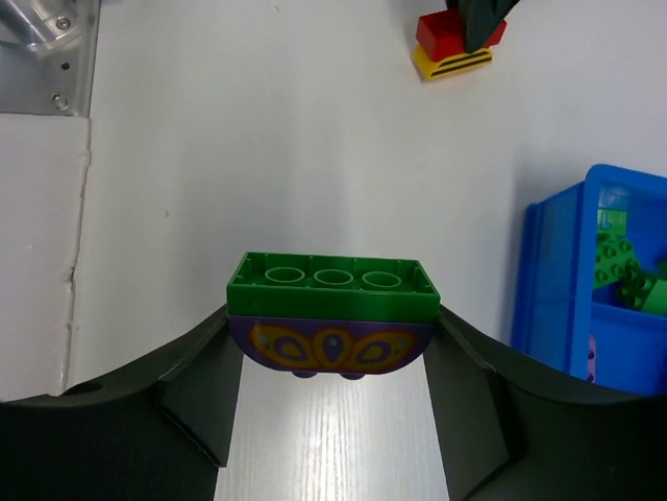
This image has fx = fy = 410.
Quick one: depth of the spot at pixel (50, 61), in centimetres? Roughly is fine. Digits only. 32
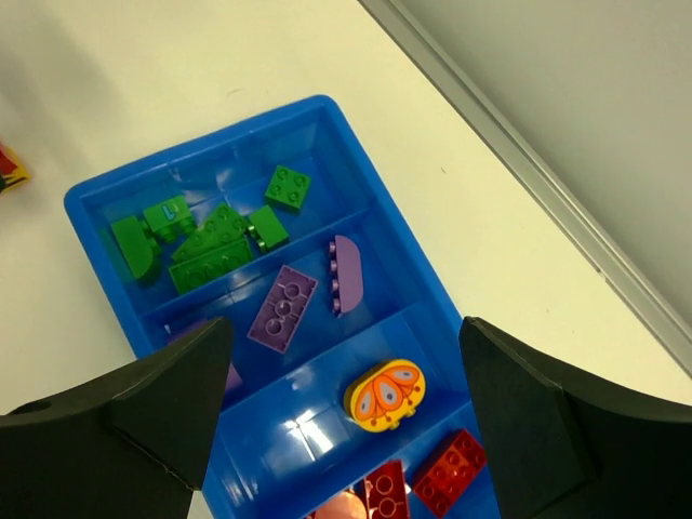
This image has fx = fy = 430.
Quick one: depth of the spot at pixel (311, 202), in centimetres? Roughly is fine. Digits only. 38
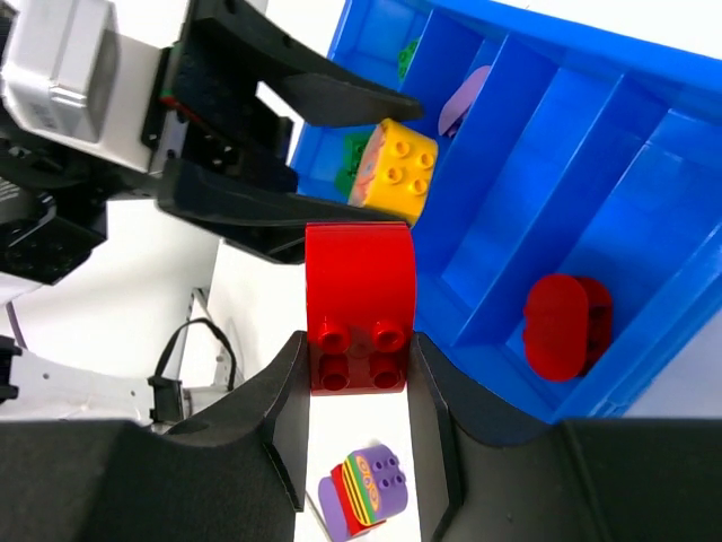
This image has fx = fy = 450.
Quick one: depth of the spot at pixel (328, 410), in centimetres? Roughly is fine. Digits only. 8
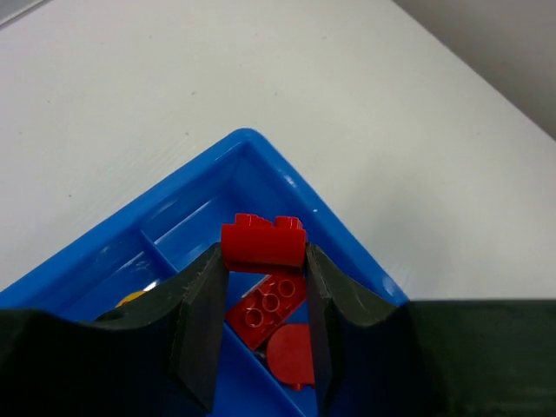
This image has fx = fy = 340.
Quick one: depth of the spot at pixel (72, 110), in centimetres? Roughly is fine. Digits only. 27
